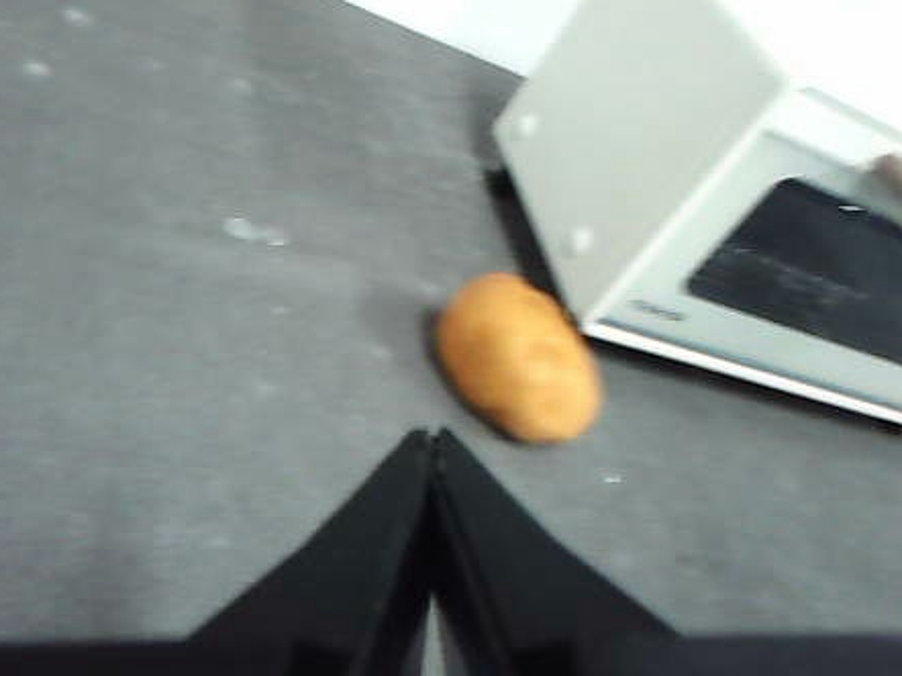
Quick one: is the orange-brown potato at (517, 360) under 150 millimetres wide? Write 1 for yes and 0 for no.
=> 1
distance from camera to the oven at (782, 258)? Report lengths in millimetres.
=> 510 millimetres
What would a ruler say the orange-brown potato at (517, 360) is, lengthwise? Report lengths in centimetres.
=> 9.4 centimetres
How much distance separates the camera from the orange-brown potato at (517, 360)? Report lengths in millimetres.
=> 438 millimetres
